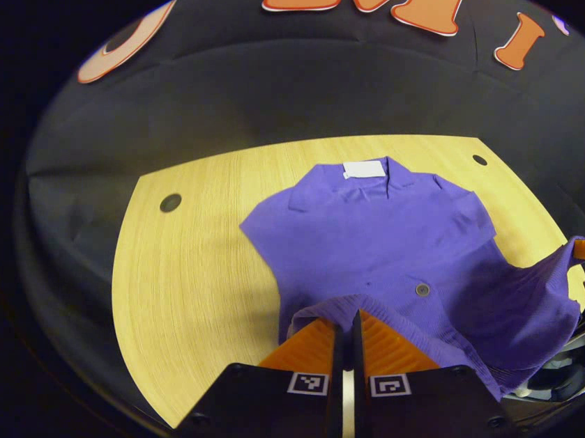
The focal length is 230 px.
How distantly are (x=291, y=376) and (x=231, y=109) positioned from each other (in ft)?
1.658

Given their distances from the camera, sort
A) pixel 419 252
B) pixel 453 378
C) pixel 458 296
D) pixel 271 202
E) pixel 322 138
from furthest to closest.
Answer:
pixel 322 138, pixel 271 202, pixel 419 252, pixel 458 296, pixel 453 378

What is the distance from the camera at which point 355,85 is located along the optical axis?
1.249ft

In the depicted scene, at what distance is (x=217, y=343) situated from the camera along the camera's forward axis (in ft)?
0.966

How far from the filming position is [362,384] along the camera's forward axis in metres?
0.063

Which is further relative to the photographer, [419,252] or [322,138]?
[322,138]

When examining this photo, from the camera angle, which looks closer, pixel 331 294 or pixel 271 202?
pixel 331 294

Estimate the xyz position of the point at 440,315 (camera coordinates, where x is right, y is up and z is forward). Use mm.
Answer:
(227, -180, 268)

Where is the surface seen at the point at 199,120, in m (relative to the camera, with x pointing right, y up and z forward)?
(-0.225, 0.247, 0.430)

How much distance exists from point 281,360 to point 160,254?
43.0 cm

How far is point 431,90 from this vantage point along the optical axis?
1.188ft

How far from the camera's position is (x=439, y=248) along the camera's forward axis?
349mm

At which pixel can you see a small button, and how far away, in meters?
(422, 290), 0.304 meters

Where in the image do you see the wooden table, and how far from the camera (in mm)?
(196, 263), 394 mm

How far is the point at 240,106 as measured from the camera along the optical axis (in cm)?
41.6

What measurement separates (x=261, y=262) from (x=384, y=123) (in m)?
0.488

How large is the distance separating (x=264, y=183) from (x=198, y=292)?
0.970 feet

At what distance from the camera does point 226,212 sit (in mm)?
467

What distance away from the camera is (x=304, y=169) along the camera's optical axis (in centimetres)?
50.7

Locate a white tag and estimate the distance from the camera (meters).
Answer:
[364,169], 0.475 meters
